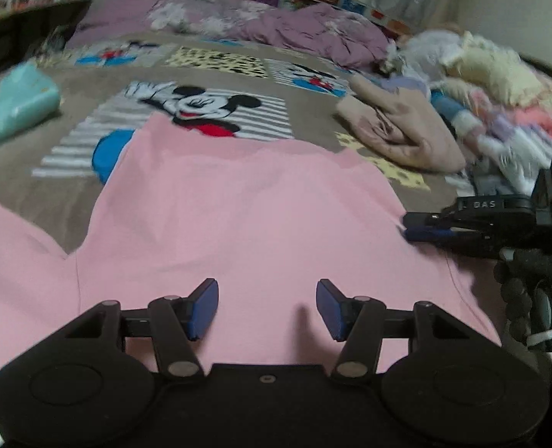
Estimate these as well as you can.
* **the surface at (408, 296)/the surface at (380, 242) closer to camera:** the surface at (408, 296)
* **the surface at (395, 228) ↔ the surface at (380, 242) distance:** 1.4 in
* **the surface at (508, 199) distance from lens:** 7.0 in
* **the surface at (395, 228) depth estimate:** 10.8 in
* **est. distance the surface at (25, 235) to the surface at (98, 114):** 9.9 in
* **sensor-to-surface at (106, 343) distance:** 2.5 in
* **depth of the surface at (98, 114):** 12.9 in
